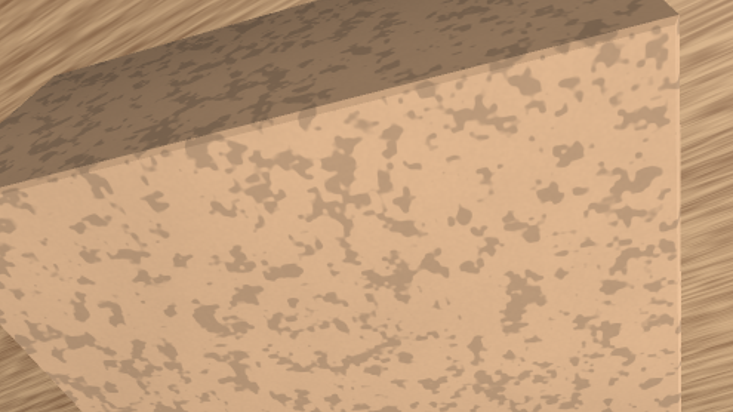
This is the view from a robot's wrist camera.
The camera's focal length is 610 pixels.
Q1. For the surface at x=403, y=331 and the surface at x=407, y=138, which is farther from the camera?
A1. surface at x=403, y=331

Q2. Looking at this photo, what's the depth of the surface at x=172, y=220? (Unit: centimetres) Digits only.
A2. 10

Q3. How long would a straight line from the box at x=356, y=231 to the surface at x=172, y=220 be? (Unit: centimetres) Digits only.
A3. 3

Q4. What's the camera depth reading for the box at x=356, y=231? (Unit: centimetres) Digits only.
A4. 10

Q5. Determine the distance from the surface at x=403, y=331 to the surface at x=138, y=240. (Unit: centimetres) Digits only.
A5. 5

